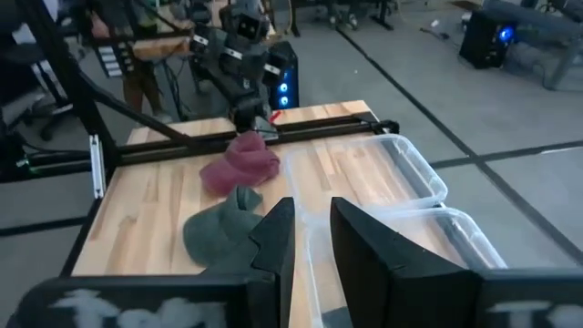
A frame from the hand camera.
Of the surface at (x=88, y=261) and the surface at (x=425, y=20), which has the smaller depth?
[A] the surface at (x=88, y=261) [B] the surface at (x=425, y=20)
A
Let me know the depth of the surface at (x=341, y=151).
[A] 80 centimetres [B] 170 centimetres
A
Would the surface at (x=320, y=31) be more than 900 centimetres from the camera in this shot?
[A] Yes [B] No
B
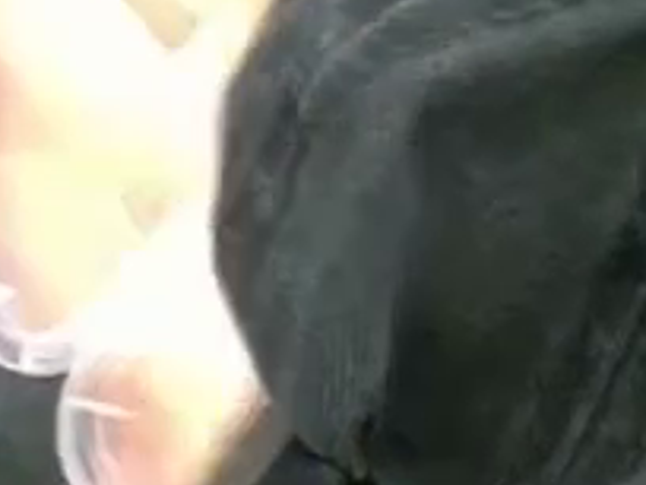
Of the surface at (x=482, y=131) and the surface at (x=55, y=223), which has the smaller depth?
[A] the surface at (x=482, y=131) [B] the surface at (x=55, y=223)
A
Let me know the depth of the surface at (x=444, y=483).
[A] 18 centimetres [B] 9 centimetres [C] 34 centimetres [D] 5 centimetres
B
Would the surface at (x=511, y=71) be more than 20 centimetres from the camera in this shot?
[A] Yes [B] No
B
